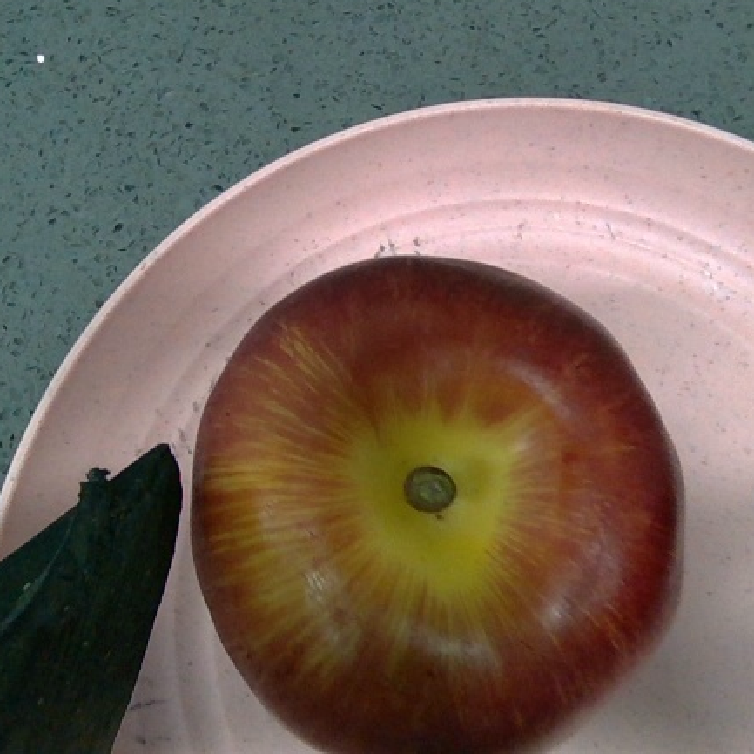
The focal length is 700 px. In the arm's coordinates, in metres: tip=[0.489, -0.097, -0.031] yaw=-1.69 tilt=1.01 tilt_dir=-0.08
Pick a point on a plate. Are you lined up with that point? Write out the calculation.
Plate: pixel (678, 251)
Spot straight below the gripper: (468, 473)
Error right in the picture ≈ 0.055 m
Error up in the picture ≈ 0.070 m
Picture right, in the arm's axes = (cos(yaw), sin(yaw)) = (cos(-1.69), sin(-1.69)) = (-0.119, -0.993)
Picture up, in the arm's axes = (-sin(yaw), cos(yaw)) = (0.993, -0.119)
Move = error right × picture right + error up × picture up = 0.055 × (-0.119, -0.993) + 0.070 × (0.993, -0.119) = (0.063, -0.063) m
New position = tip + move = (0.489, -0.097) + (0.063, -0.063) = (0.552, -0.160) m
Length of the move = √(0.063² + (-0.063)²) = 0.089 m
Lined up (within 0.02 m)? 0.089 ≥ 0.02, so no
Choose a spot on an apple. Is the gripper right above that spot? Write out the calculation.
Apple: pixel (434, 599)
Spot straight below the gripper: (468, 473)
Error right in the picture ≈ -0.006 m
Error up in the picture ≈ -0.019 m
Picture right, in the arm's axes = (cos(yaw), sin(yaw)) = (cos(-1.69), sin(-1.69)) = (-0.119, -0.993)
Picture up, in the arm's axes = (-sin(yaw), cos(yaw)) = (0.993, -0.119)
Move = error right × picture right + error up × picture up = -0.006 × (-0.119, -0.993) + (-0.019) × (0.993, -0.119) = (-0.018, 0.008) m
New position = tip + move = (0.489, -0.097) + (-0.018, 0.008) = (0.471, -0.089) m
Length of the move = √((-0.018)² + 0.008²) = 0.01970 m
Lined up (within 0.02 m)? 0.01970 < 0.02, so yes
